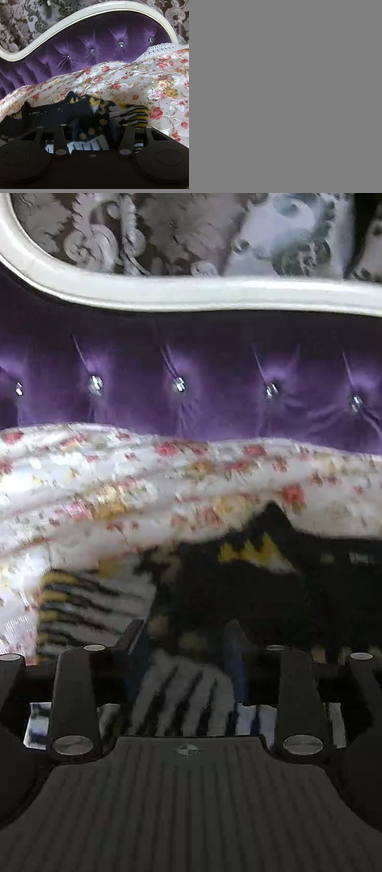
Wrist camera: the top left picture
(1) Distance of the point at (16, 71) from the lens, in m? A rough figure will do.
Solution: about 0.43 meters
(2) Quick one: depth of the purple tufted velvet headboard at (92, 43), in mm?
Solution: about 313 millimeters
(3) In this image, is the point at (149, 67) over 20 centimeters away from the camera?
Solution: yes
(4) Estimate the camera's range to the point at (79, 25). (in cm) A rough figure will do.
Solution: about 30 centimeters
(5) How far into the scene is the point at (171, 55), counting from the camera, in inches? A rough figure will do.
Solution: about 10 inches
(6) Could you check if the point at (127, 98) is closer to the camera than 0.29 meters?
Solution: yes
